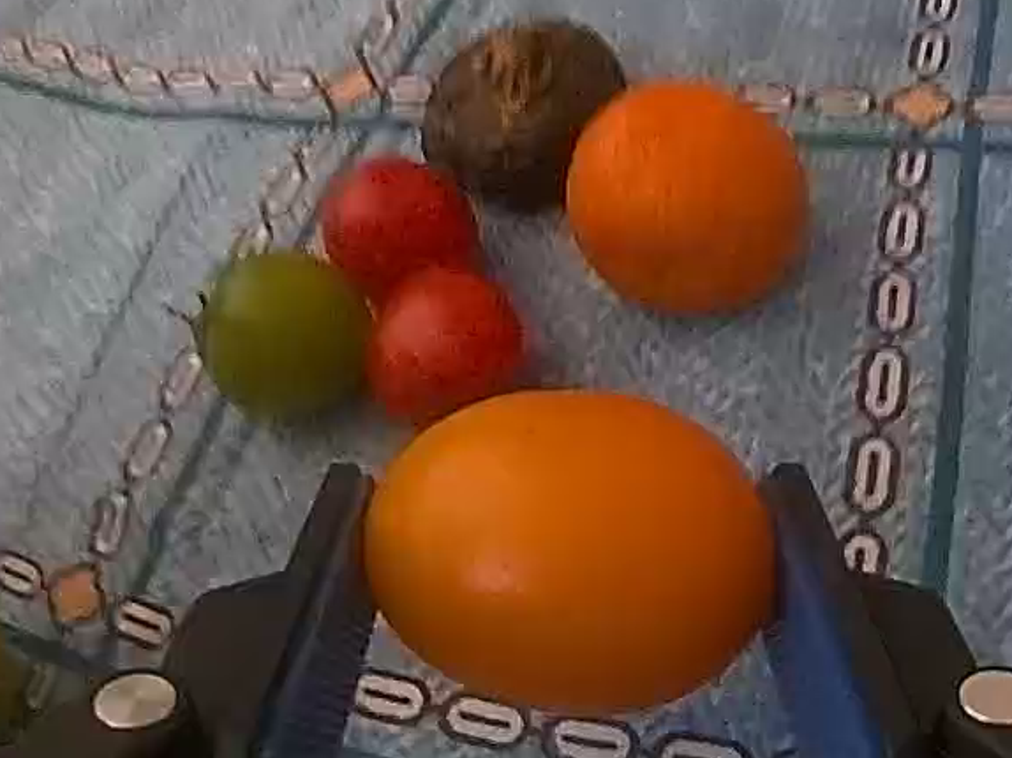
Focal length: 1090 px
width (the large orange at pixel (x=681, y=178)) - 3.8 cm
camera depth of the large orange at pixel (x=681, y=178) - 16.2 cm
